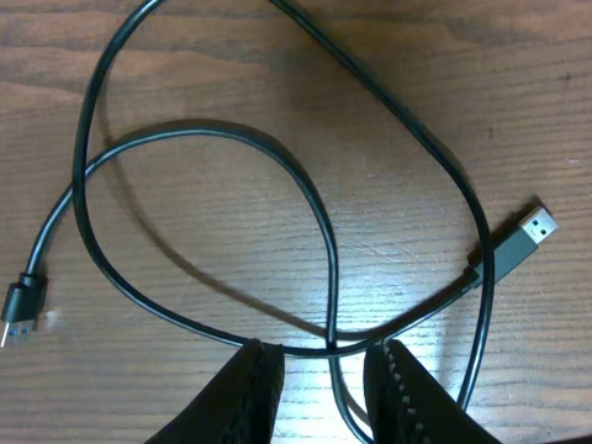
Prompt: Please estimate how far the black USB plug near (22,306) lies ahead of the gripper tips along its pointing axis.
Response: about 85 mm

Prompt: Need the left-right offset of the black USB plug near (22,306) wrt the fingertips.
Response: 147 mm left

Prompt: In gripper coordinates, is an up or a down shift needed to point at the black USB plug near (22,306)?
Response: down

